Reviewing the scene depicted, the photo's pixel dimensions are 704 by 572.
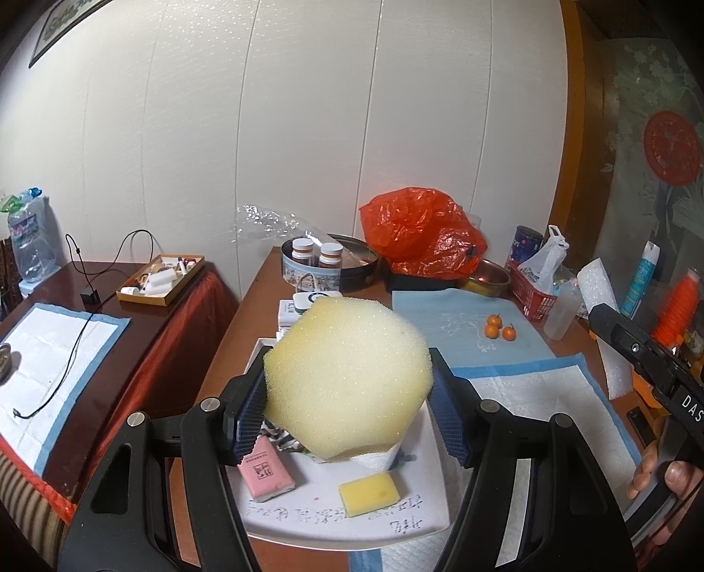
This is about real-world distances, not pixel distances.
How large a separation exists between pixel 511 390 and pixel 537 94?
39.50 inches

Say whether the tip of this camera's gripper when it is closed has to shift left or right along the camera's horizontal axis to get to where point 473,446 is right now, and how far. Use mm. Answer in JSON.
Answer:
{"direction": "right", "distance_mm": 34}

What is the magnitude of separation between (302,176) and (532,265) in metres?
0.75

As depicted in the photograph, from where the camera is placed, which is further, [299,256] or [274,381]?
[299,256]

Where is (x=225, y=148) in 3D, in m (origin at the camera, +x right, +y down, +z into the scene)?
(-0.390, -0.439, 0.709)

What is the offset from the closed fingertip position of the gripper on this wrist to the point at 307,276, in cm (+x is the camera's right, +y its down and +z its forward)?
(-9.7, -6.1, 49.9)

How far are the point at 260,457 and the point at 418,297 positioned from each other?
0.51m

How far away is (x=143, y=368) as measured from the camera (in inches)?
17.43

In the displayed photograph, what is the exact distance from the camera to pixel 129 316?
0.56m

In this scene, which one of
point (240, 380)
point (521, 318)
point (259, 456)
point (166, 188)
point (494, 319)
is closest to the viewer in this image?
point (240, 380)

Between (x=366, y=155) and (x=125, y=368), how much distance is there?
2.791 ft

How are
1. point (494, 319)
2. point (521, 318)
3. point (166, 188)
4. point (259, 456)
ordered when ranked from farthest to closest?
point (166, 188), point (521, 318), point (494, 319), point (259, 456)

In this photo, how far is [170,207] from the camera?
0.78 meters

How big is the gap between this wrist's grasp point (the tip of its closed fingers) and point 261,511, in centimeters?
24.7

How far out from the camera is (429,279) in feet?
2.17

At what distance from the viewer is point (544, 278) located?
60.9cm

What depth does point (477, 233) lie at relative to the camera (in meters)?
0.63

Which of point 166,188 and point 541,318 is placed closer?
point 541,318

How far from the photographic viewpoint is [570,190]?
710mm

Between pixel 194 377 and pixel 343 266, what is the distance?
51.8cm

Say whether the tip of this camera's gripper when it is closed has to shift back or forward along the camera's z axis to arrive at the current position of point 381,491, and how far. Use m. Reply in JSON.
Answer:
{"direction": "forward", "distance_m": 0.100}

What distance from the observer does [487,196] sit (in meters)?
0.82

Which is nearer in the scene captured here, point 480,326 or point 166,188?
point 480,326

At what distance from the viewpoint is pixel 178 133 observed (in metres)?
0.66

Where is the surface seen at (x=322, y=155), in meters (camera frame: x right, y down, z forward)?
(-0.078, -0.397, 0.748)

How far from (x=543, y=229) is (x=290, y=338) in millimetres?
1151

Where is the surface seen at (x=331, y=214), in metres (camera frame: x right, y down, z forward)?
(-0.055, -0.232, 0.839)
